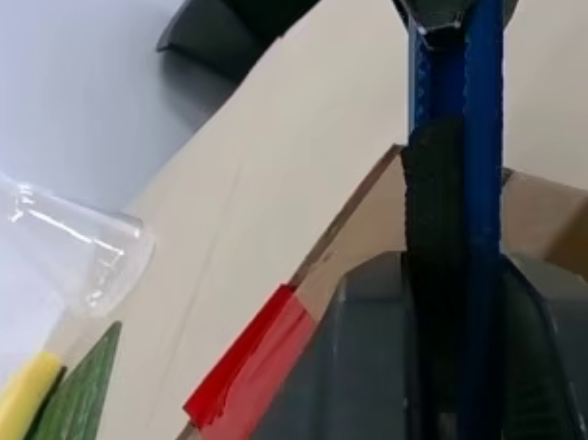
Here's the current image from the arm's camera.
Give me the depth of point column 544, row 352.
Around 2.7 in.

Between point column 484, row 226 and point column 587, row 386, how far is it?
1.1 in or so.

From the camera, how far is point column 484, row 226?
Estimated at 3.4 in.

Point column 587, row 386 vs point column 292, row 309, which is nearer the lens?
It's point column 587, row 386.

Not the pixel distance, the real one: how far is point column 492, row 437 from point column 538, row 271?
Looks like 0.8 in.

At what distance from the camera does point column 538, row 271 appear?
That's 3.3 in.

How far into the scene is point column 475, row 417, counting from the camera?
Roughly 3.4 in.

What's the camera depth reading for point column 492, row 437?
I'd say 3.4 in.

